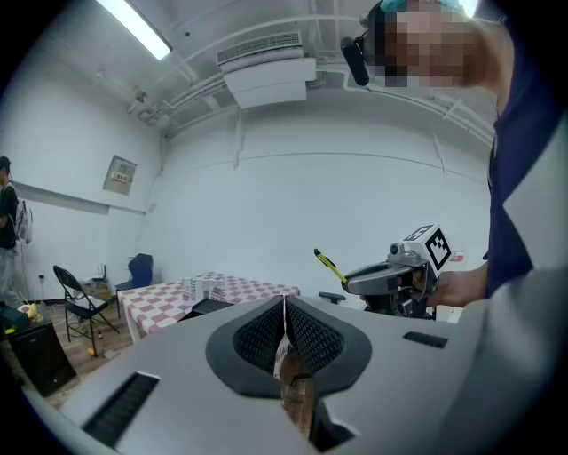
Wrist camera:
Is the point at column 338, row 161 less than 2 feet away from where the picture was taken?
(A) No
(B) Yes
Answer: (A) No
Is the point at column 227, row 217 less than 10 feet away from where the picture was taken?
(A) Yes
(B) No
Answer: (A) Yes
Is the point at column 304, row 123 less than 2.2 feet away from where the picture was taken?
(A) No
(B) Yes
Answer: (A) No
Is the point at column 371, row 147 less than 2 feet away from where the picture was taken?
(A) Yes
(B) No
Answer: (B) No
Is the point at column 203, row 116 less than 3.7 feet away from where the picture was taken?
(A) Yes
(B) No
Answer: (B) No
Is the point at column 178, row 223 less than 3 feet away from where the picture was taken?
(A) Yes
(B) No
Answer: (B) No
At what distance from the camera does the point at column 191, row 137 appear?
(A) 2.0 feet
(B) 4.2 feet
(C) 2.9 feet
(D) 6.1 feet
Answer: (D) 6.1 feet
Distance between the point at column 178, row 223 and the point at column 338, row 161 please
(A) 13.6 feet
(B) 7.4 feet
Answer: (B) 7.4 feet
